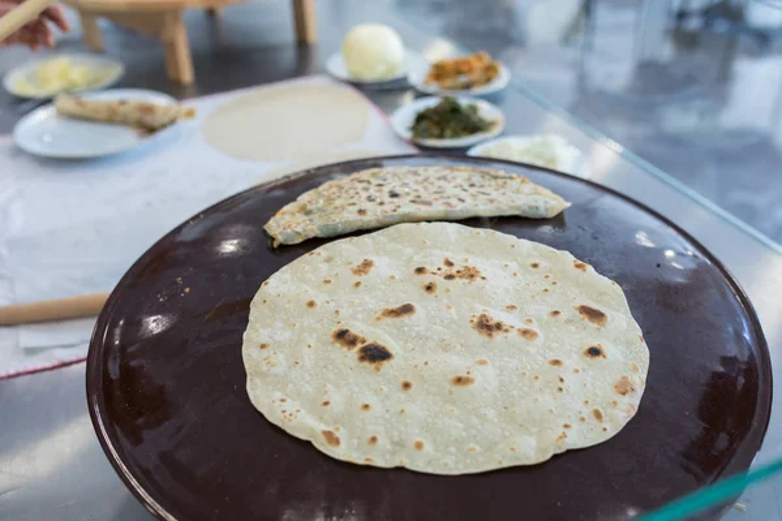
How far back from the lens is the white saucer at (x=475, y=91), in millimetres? 1345 mm
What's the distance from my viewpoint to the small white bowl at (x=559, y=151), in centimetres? 112.9 cm
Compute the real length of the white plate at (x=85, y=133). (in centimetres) 20.6 cm
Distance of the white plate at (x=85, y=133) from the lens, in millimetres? 1279 mm
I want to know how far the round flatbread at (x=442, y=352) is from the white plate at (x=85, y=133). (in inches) 27.3 in
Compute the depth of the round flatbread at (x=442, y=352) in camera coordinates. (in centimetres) 79.1 cm
